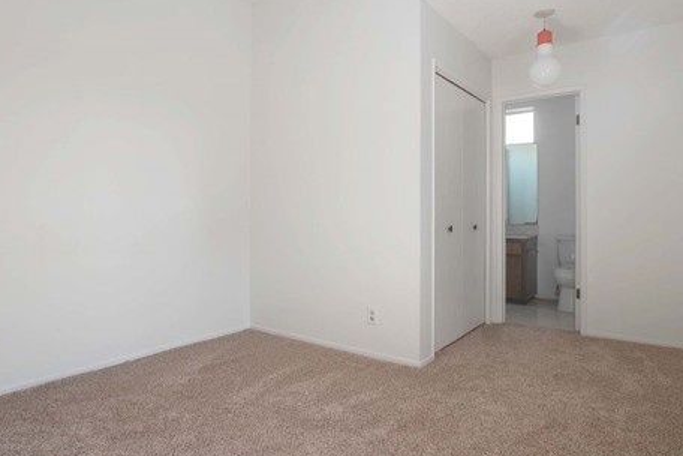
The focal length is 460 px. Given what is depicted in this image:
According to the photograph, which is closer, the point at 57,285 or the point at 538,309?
the point at 57,285

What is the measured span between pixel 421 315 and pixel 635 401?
1181 millimetres

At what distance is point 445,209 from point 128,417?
8.08ft

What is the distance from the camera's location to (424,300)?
10.3 feet

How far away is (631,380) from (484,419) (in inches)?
47.6

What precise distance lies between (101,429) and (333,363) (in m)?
1.46

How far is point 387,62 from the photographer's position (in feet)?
10.3

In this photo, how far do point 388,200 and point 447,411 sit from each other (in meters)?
1.37

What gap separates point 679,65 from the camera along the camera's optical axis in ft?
12.0

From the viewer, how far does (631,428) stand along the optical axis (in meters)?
2.29

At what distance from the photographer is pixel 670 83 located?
3.68 metres

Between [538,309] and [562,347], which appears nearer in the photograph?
[562,347]

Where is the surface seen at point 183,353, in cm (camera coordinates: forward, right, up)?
(316, -111, -87)

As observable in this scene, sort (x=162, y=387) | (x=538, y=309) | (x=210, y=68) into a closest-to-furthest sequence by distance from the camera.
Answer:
(x=162, y=387) < (x=210, y=68) < (x=538, y=309)

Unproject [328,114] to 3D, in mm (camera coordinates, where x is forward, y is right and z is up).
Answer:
(3413, -105, 838)

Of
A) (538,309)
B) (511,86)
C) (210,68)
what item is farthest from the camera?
(538,309)

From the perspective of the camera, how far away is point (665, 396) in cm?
270

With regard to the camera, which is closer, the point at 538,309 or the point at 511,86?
the point at 511,86

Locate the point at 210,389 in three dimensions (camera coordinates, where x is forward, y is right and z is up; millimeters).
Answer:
(2561, -741, -900)

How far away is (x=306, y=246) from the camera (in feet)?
11.7

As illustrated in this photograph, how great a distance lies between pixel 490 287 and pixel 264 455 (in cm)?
302

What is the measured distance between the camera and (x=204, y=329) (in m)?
3.48

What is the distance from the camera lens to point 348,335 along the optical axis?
339 cm
